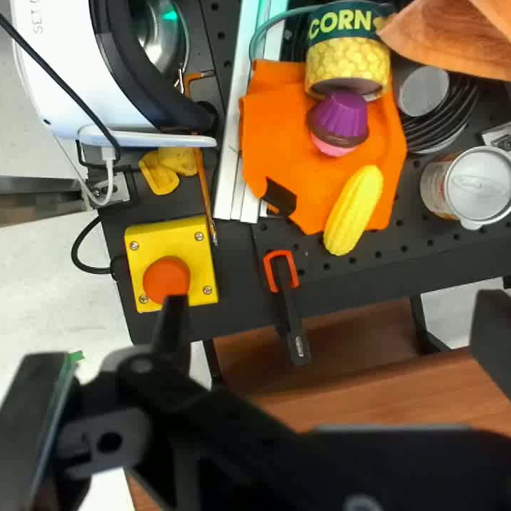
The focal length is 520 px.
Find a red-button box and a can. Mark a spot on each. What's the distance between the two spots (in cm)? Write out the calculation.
Red-button box: pixel (204, 262), depth: about 46.7 cm
Can: pixel (481, 187), depth: about 46.2 cm
Offset across the image: about 25.6 cm
Depth offset = 46.7 - 46.2 = 0.5 cm
Distance = sqrt(offset across the image^2 + depth offset^2) = sqrt(25.6^2 + 0.5^2) = 25.6 cm
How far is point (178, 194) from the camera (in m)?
0.503
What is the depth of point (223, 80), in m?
0.485
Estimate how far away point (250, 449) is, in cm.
8.2
